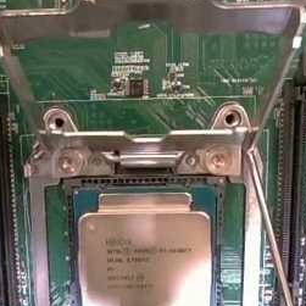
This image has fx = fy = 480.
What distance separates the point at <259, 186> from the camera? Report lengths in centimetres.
About 14.8 centimetres.

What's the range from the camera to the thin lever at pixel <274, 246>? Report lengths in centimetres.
That's 14.1 centimetres.

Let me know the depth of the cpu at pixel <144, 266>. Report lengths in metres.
About 0.155 metres from the camera.

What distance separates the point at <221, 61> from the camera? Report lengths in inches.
6.2 inches.

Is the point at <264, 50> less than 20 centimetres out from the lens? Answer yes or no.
Yes.

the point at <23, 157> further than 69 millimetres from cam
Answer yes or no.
Yes.

